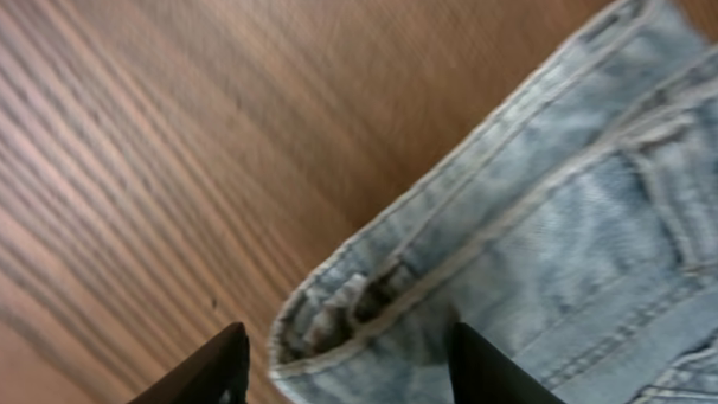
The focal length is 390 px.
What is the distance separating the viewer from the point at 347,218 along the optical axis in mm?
147

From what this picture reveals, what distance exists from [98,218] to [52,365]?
0.235 ft

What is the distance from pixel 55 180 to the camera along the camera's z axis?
136 mm

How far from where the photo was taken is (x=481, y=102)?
0.139 metres

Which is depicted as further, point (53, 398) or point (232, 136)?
point (53, 398)

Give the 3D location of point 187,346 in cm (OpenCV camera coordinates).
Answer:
(-7.2, 6.0, 15.8)

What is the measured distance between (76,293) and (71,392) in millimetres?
49

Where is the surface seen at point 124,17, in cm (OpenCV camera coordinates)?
(-7.7, -6.1, 12.4)

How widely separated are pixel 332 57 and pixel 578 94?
8.6cm

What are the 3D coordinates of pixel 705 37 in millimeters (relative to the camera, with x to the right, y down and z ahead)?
(123, -58, 138)

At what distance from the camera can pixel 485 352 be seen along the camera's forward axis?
0.076 meters

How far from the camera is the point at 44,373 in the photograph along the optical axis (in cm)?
15.8

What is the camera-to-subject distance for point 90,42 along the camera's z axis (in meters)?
0.125

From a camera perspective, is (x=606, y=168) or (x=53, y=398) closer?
(x=606, y=168)

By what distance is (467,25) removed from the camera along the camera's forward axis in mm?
132

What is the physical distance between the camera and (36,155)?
0.438 feet

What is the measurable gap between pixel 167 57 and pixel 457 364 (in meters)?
0.129

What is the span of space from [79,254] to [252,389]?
8.9 centimetres

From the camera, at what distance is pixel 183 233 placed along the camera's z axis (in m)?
0.145

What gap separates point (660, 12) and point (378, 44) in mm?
96
